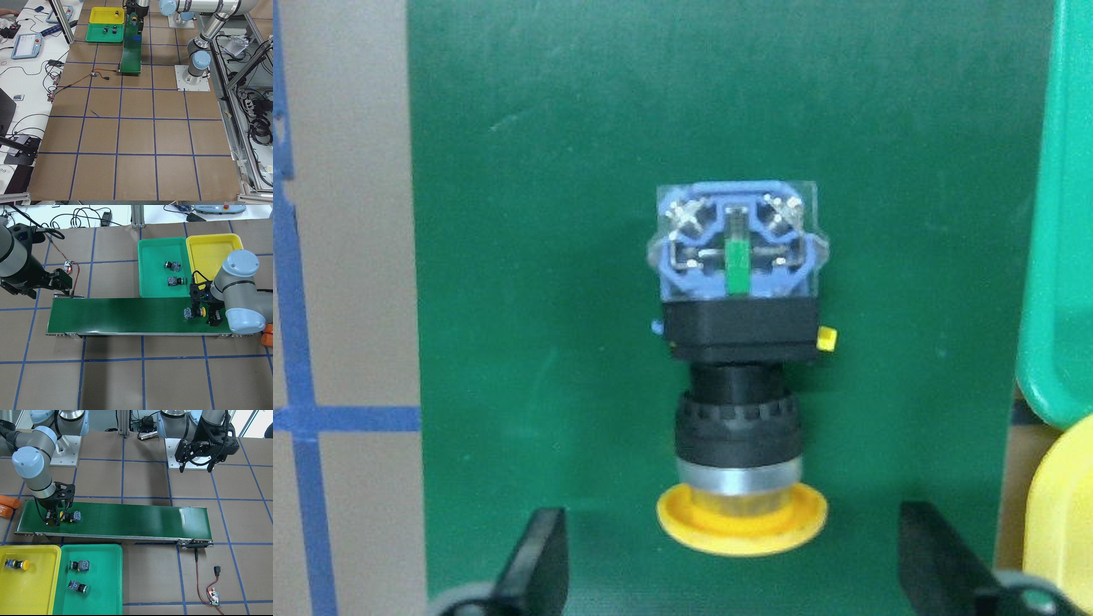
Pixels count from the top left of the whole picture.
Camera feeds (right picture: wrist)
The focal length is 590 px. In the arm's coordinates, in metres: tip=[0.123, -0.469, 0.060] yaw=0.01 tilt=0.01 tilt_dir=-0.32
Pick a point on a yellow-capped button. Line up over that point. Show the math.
Yellow-capped button: pixel (737, 373)
Where the gripper would land: (730, 527)
Offset right in the image ≈ -0.001 m
Offset up in the image ≈ 0.049 m
Image right, in the arm's axes = (cos(yaw), sin(yaw)) = (cos(0.01), sin(0.01)) = (1.000, 0.010)
Image up, in the arm's axes = (-sin(yaw), cos(yaw)) = (-0.010, 1.000)
Move = offset right * image right + offset up * image up = -0.001 * (1.000, 0.010) + 0.049 * (-0.010, 1.000) = (-0.001, 0.049) m
Target = tip + move = (0.123, -0.469) + (-0.001, 0.049) = (0.122, -0.420) m
Distance to move = sqrt((-0.001)^2 + 0.049^2) = 0.049 m
Lined up already (within 0.02 m)? 0.049 >= 0.02, so no
